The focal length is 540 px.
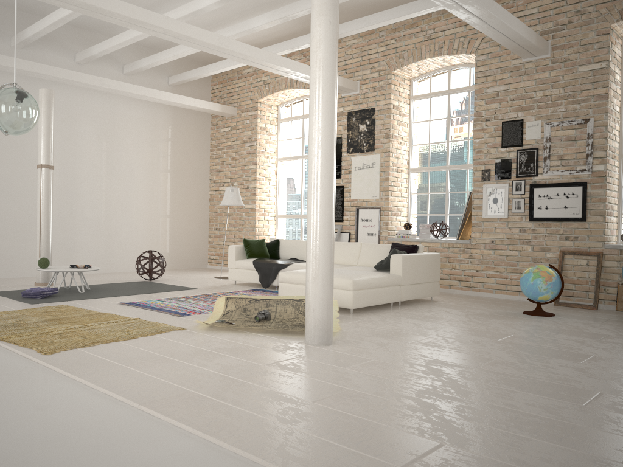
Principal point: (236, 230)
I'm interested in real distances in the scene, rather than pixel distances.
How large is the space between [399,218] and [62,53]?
6.97m

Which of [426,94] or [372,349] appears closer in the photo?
[372,349]

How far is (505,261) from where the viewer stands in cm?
803

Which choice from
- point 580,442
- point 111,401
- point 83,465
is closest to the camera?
point 83,465

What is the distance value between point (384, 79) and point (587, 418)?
24.8 feet

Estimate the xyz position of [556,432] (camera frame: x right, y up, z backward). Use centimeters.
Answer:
(160, -101, -271)

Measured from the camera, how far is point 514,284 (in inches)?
312

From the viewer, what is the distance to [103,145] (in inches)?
429

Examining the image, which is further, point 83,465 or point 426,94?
point 426,94

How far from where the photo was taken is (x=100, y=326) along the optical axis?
526cm

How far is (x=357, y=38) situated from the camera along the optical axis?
32.5 ft

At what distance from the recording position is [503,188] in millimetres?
8043

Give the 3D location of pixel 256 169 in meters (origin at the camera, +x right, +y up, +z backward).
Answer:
(0.43, 1.32, -11.74)

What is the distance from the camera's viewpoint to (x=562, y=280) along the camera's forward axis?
636cm

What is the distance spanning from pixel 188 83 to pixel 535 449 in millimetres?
11076

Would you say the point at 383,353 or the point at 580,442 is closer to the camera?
the point at 580,442

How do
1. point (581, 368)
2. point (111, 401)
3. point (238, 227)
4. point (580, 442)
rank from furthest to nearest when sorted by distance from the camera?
point (238, 227) > point (581, 368) > point (111, 401) > point (580, 442)

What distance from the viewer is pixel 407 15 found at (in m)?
7.85

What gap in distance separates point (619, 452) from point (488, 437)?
1.81ft

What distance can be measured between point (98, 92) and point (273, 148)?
3.91 meters

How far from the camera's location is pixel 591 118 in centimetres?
722

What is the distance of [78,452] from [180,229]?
9.93 meters

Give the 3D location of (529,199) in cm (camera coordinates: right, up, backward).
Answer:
(420, 45, -780)
